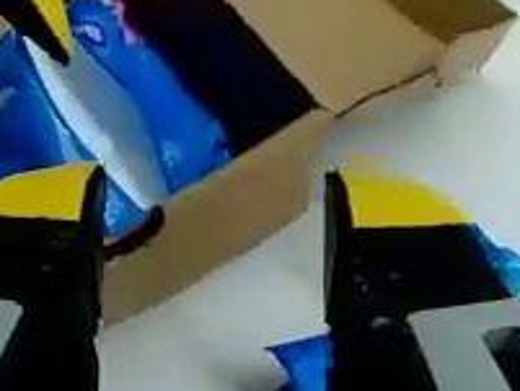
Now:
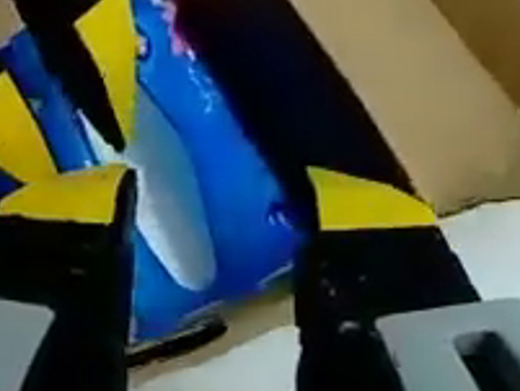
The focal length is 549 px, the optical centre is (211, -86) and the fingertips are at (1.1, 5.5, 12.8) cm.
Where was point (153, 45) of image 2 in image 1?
[107, 34]
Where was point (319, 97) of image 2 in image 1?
[245, 54]
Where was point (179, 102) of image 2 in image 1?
[129, 69]
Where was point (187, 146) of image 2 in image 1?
[134, 98]
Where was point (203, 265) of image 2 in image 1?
[157, 188]
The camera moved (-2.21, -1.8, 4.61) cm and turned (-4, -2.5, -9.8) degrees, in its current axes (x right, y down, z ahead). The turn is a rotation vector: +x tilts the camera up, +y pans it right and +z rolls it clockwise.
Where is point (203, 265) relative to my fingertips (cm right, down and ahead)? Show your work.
Same point in image 1: (157, 188)
Lens distortion: too large to triangulate
Estimated depth ≈ 13.4 cm
Right of the camera ≈ -0.2 cm
Down from the camera ≈ 10.1 cm
From the fingertips = (right, down, depth) - fingertips = (-0.2, 10.1, 13.4) - (1.1, 5.5, 12.8) = (-1.3, 4.6, 0.6) cm
Is that point where the fingertips would close? no
